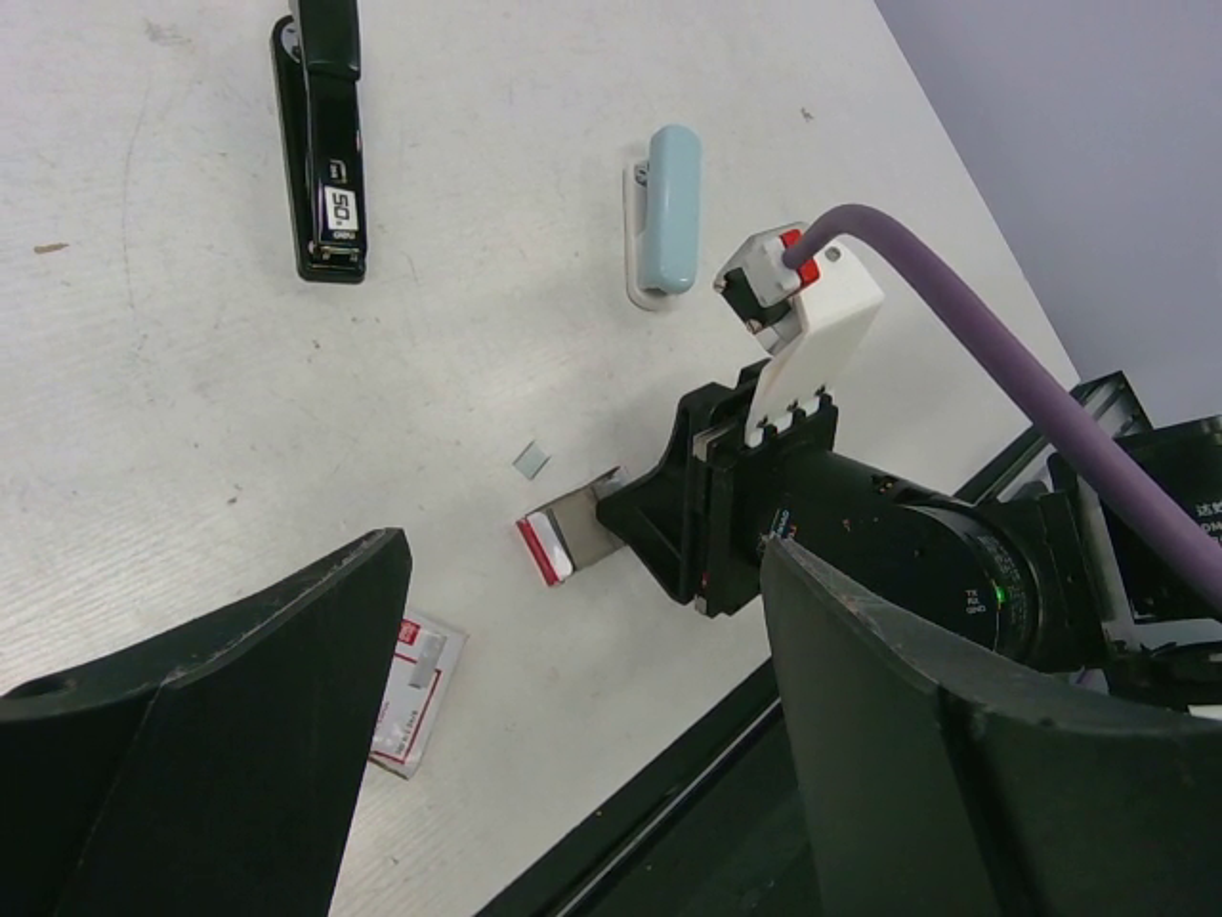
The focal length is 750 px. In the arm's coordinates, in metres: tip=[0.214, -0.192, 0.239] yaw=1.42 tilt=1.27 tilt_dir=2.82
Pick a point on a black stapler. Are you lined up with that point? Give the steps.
Black stapler: pixel (316, 42)
Where the gripper would land, going straight down: (356, 650)
Offset right in the picture ≈ -0.063 m
Offset up in the picture ≈ 0.262 m
Picture right, in the arm's axes = (cos(yaw), sin(yaw)) = (cos(1.42), sin(1.42)) = (0.150, 0.989)
Picture up, in the arm's axes = (-sin(yaw), cos(yaw)) = (-0.989, 0.150)
Move = offset right · picture right + offset up · picture up = -0.063 · (0.150, 0.989) + 0.262 · (-0.989, 0.150) = (-0.269, -0.023) m
Goal = tip + move = (0.214, -0.192) + (-0.269, -0.023) = (-0.055, -0.215) m
Distance to move = √((-0.269)² + (-0.023)²) = 0.270 m
Lined up (within 0.02 m)? 0.270 ≥ 0.02, so no
